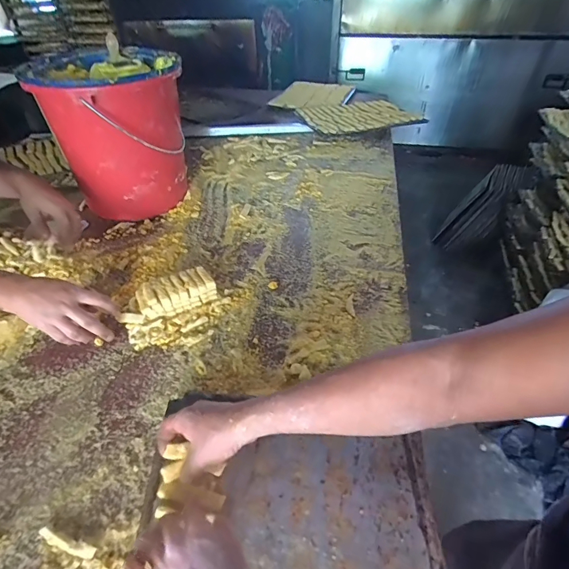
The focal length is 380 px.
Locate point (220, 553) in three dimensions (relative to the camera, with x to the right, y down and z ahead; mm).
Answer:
(-60, 253, 359)

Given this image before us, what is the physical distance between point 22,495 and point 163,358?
0.256 meters

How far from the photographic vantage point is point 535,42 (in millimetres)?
2206

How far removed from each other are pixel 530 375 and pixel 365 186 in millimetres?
902

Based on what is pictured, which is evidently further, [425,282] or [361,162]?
[425,282]

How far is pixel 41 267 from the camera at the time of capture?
839 mm

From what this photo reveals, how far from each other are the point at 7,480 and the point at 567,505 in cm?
62.4

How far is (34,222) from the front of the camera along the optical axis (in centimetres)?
82.2

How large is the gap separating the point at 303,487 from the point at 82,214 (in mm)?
903

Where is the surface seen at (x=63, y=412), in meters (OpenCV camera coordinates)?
(-0.335, 0.195, 0.579)

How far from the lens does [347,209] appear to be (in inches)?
40.27

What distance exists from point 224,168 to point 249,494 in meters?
1.011

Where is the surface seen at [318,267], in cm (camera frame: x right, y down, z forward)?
(7.6, -3.8, 84.4)

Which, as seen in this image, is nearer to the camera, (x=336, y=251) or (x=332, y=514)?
(x=332, y=514)

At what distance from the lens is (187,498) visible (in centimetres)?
46.0

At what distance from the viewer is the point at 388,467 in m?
0.490

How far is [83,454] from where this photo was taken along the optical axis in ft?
1.741

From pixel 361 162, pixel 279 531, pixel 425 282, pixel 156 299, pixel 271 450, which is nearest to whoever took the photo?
pixel 279 531

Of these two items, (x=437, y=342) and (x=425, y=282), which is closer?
(x=437, y=342)

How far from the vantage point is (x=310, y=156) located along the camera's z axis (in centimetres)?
130.1

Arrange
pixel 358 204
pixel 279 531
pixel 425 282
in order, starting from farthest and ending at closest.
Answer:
pixel 425 282 > pixel 358 204 > pixel 279 531

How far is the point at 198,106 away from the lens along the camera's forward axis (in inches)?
66.49

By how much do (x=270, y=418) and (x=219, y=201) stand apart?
30.50 inches
